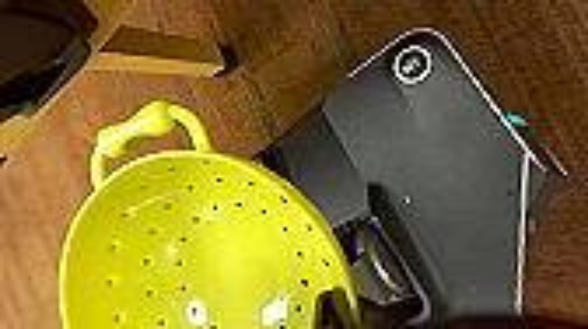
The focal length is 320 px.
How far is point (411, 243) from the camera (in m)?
0.502
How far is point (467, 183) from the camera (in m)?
0.466
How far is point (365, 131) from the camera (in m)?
0.550
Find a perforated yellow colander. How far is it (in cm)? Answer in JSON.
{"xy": [201, 253], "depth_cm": 17.3}
